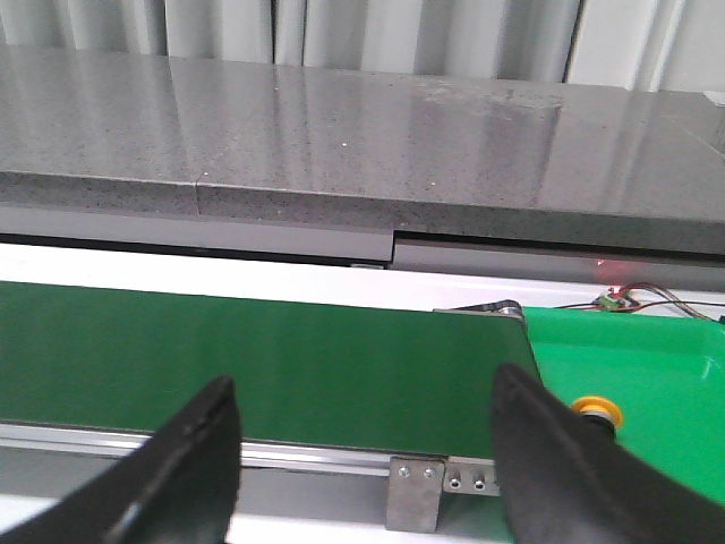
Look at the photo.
* **the metal bracket at (416, 478) L-R distance from jaws:** 3 cm right.
* **the metal bracket at (416, 478) ahead of fingertips along the gripper's axis:** 19 cm.
